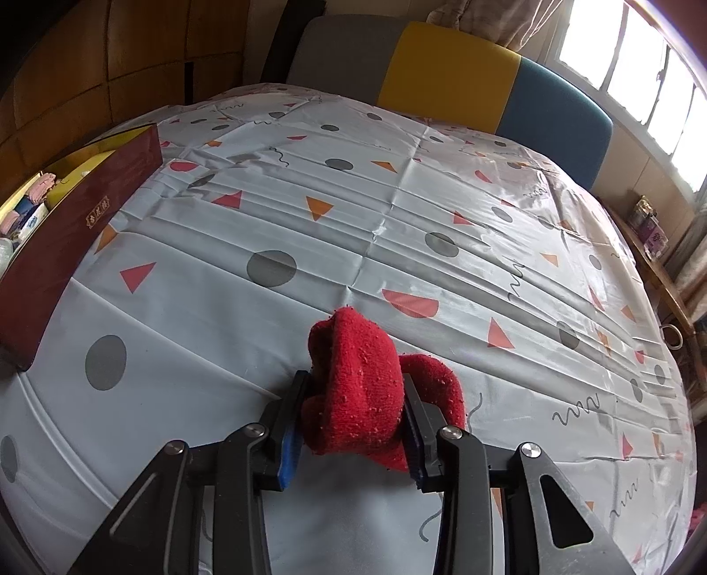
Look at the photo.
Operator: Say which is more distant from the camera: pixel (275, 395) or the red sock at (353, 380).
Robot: Pixel (275, 395).
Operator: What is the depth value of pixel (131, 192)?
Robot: 18.2 centimetres.
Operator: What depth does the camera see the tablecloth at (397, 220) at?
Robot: 21.7 centimetres.
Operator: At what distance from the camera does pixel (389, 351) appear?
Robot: 9.6 centimetres.
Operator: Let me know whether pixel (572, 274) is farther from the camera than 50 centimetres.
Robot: No.
